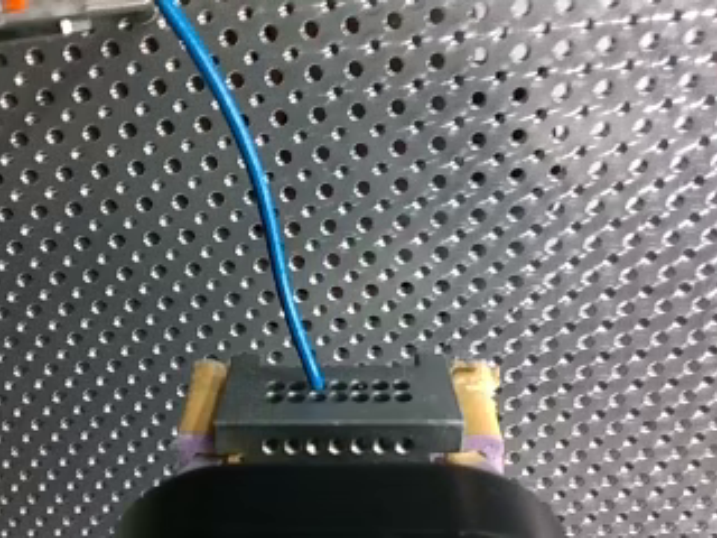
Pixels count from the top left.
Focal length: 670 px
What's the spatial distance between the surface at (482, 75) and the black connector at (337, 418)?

My estimate is 11 inches.

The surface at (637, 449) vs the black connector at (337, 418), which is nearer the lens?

The black connector at (337, 418) is nearer the lens.

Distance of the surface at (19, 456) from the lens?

The camera is 17 inches from the surface at (19, 456).

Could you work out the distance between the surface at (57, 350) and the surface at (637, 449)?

Close to 14 inches.

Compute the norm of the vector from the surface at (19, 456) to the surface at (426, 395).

About 16 inches apart.

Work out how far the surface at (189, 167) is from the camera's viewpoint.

The camera is 14 inches from the surface at (189, 167).

